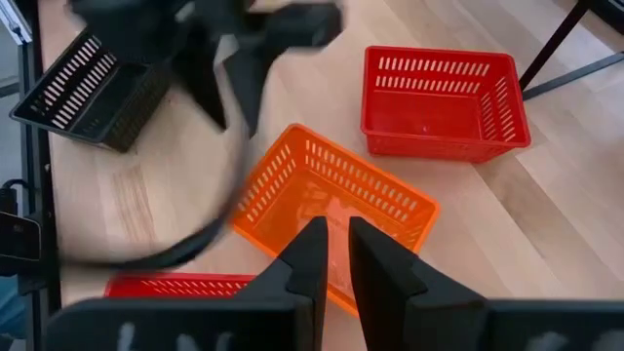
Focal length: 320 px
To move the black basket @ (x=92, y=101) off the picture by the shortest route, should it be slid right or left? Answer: left
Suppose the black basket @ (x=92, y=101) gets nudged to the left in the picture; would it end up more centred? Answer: no
